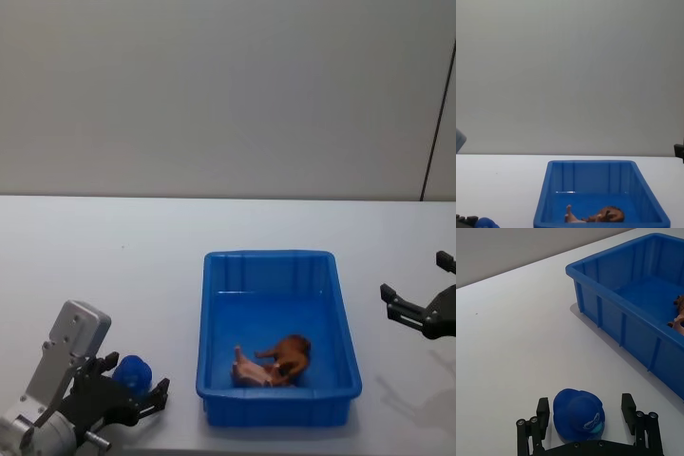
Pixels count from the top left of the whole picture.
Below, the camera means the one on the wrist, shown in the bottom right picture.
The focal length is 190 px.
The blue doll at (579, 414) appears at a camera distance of 14.3 centimeters.
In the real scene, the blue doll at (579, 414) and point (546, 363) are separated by 10.2 centimeters, point to point.
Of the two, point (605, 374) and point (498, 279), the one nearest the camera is point (605, 374).
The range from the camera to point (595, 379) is 20.9 centimeters.
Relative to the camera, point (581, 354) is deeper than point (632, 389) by 4.2 centimeters.
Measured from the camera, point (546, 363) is 23.4 centimeters away.
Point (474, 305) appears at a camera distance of 35.6 centimeters.
